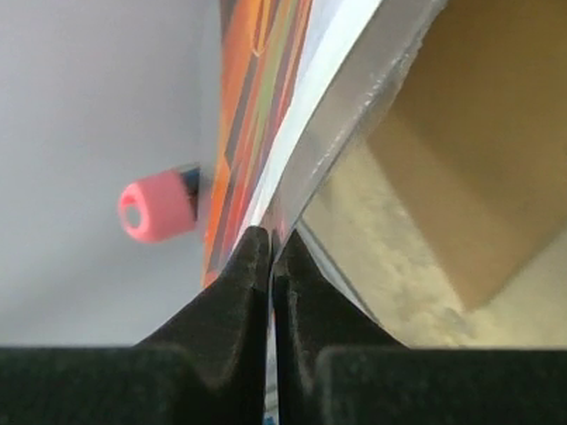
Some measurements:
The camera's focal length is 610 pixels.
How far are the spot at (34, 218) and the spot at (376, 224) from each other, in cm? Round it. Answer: 29 cm
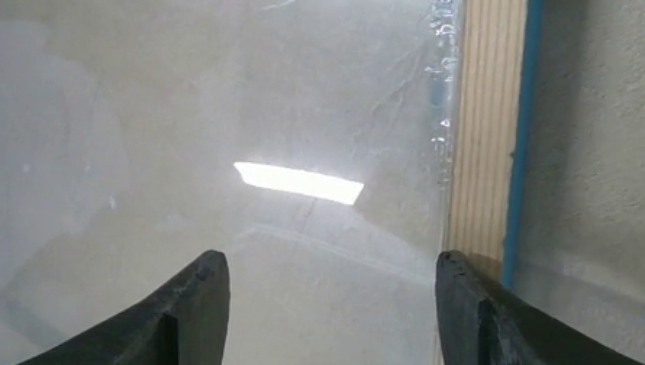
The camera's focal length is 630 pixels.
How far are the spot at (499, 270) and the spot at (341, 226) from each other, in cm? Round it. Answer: 6 cm
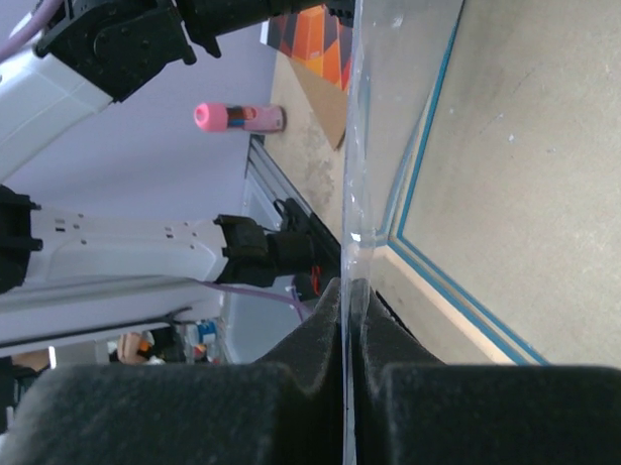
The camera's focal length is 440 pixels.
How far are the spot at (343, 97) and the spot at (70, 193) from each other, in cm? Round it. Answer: 50 cm
